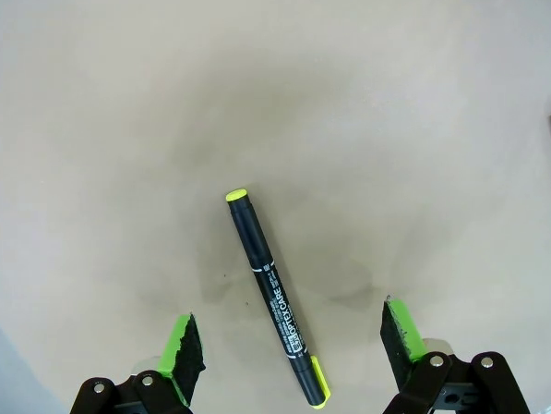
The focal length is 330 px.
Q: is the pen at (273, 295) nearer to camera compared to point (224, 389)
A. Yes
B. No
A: A.
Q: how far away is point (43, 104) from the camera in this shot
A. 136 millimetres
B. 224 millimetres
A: A.
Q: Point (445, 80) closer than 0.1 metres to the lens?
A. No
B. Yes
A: A.
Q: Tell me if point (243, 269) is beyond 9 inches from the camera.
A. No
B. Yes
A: A.
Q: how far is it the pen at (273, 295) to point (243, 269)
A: 19 millimetres
